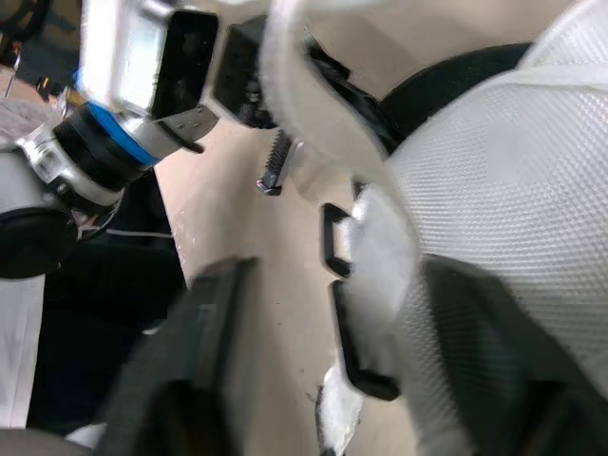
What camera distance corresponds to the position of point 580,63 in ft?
0.305

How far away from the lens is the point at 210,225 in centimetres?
32.3

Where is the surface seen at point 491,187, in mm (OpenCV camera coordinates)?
(50, -11, 98)

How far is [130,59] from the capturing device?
0.424ft

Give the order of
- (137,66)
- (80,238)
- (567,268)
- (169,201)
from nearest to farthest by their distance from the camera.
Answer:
(567,268) → (137,66) → (80,238) → (169,201)

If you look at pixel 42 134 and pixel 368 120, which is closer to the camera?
pixel 368 120

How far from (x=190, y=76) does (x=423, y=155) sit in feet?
0.311

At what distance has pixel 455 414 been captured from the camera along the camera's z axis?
74 mm

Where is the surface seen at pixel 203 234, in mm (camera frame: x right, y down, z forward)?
(-89, 3, 327)

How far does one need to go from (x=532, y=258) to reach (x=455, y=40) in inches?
5.77

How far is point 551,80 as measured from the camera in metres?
0.096

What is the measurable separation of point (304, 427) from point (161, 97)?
16.7 centimetres

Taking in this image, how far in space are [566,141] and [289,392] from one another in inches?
6.92

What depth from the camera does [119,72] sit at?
0.132 m

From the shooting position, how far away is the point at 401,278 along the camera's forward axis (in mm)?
101

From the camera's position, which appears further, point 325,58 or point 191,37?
point 325,58

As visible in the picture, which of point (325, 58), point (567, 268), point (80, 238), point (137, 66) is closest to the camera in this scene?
point (567, 268)

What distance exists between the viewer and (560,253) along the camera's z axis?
80 mm

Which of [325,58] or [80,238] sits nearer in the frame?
[325,58]

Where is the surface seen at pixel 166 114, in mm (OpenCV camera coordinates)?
(-54, -45, 144)

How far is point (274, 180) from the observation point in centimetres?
21.8

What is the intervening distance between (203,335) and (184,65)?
114mm

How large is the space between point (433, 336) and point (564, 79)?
73mm
